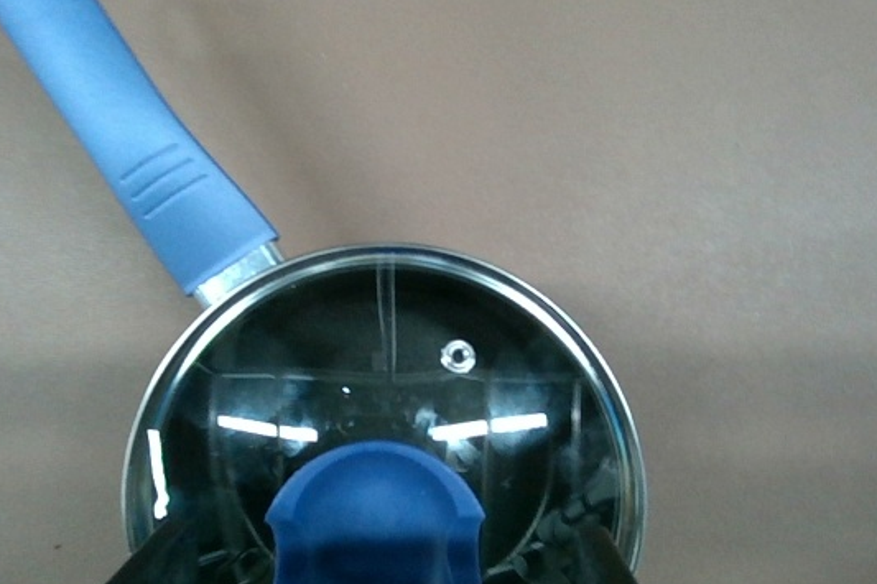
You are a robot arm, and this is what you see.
**Question:** How far does the camera sit from the blue knob seen at (372, 561)? No need to be exact.
**Answer:** 16 cm.

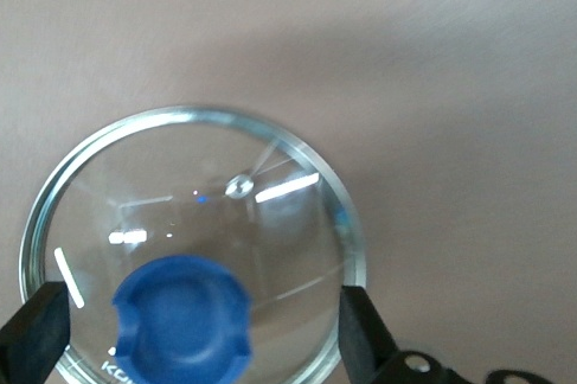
**Question:** How far does the camera sit from the blue knob seen at (184, 324)? No need to be exact.
**Answer:** 18 cm.

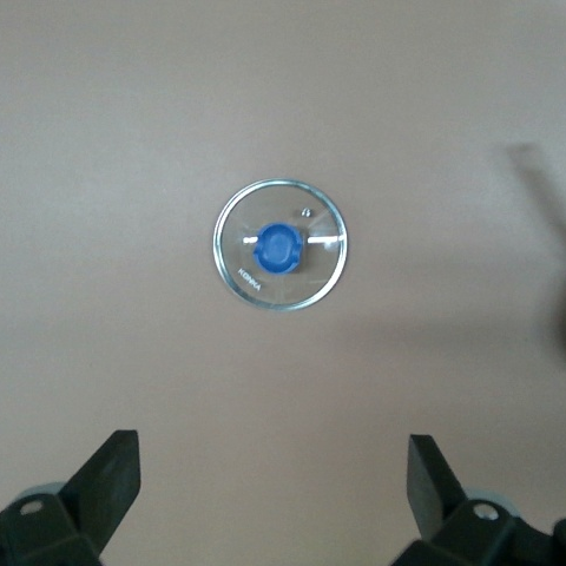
**Question:** How far does the camera sit from the lid seen at (282, 244)? No need to be exact.
**Answer:** 55 cm.

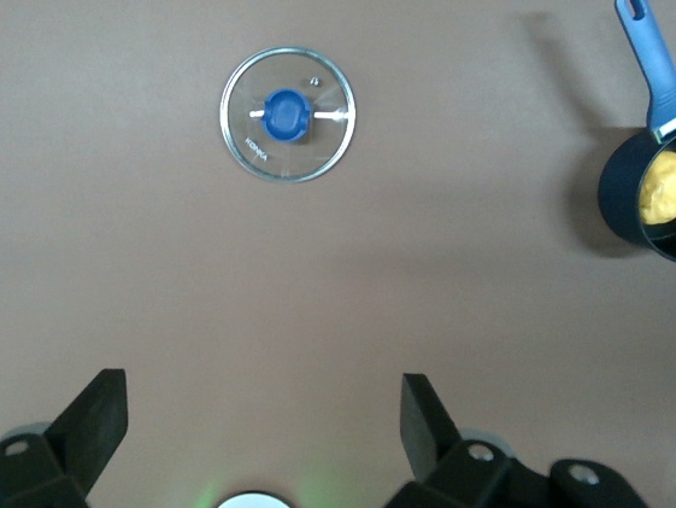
**Question:** How far does the camera sit from the lid seen at (291, 115)? No need to be exact.
**Answer:** 55 cm.

